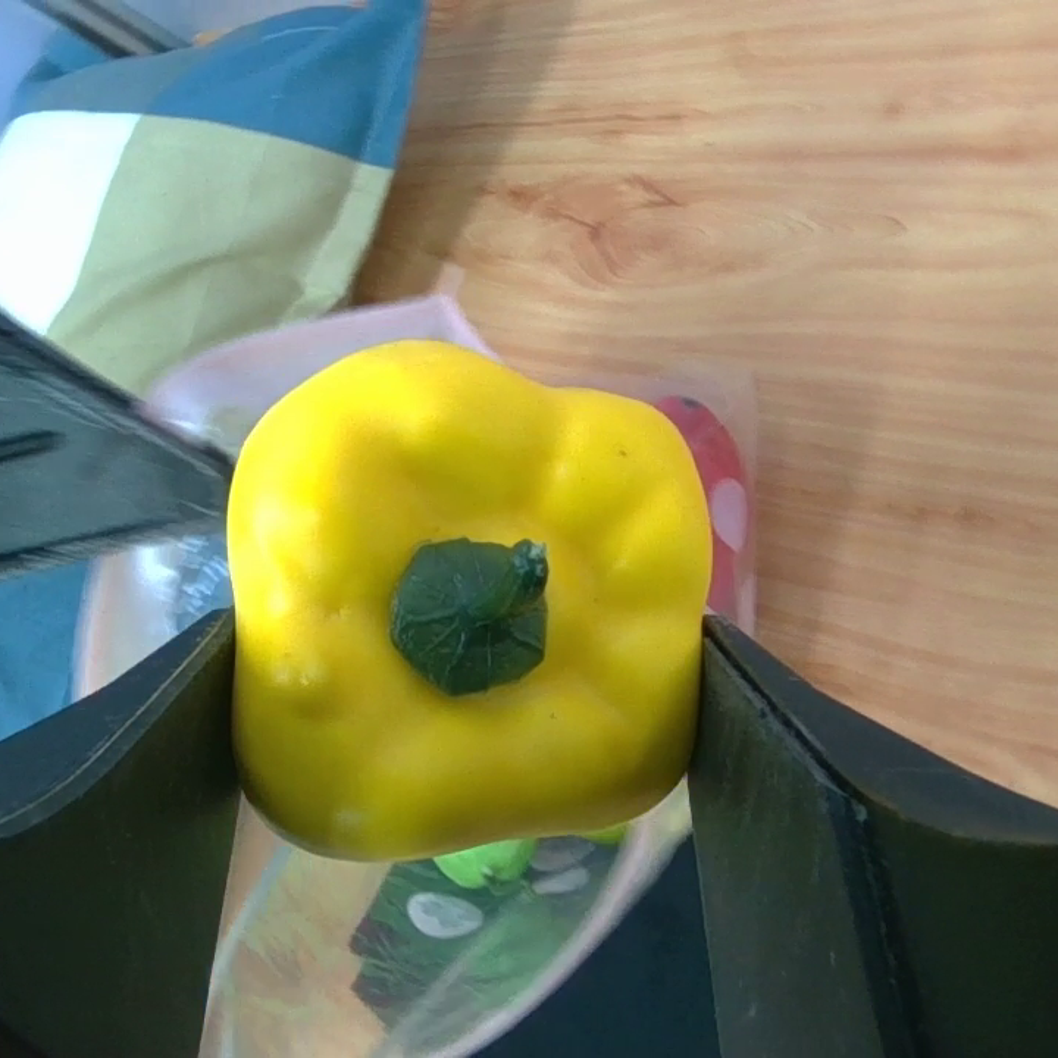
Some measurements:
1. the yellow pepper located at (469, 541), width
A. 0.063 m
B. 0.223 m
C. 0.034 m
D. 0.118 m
A
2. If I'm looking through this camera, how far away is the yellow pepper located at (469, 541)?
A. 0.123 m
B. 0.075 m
A
